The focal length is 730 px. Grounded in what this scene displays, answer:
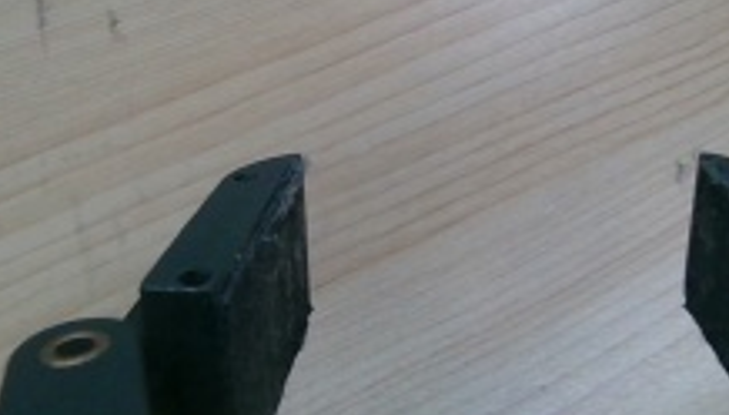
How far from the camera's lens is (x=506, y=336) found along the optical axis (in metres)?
0.156

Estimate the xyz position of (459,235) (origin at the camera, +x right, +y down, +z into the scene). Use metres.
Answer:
(0.023, 0.007, 0.171)

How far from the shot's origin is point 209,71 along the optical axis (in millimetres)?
212

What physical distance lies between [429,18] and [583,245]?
0.286ft

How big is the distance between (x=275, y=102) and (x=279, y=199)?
114mm

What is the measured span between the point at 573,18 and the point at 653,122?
44mm

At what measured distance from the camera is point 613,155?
0.178 meters

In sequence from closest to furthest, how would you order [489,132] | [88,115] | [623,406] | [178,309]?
[178,309]
[623,406]
[489,132]
[88,115]

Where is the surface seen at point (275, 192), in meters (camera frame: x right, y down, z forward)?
(-0.011, -0.002, 0.094)

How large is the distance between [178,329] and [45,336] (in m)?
0.013

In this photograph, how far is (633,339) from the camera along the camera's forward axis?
152mm

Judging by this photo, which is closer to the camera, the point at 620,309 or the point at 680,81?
the point at 620,309

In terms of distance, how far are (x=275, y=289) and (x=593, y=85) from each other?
0.133 meters

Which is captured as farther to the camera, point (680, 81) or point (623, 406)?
point (680, 81)

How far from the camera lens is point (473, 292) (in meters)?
0.163

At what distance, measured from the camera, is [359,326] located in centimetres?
16.2

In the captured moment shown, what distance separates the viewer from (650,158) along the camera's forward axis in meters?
0.176

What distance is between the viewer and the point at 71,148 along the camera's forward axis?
0.202m

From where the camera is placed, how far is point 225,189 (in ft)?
0.312

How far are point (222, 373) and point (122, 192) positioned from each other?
0.419 ft

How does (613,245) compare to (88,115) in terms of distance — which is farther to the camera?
(88,115)

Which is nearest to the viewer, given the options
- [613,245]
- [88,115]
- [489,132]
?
[613,245]

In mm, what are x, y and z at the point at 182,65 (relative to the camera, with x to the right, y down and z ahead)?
(-53, -42, 215)
